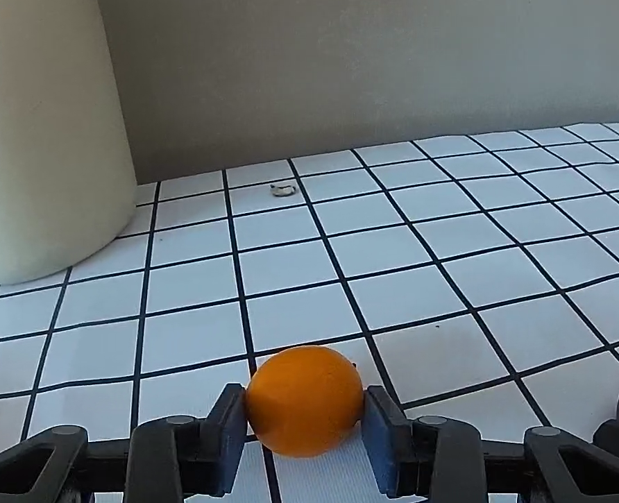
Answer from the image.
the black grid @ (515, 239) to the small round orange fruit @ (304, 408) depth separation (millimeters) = 126
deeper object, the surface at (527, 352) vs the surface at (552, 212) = surface at (552, 212)
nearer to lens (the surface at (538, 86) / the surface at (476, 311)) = surface at (476, 311)
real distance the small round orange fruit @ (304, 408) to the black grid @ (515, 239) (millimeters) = 176
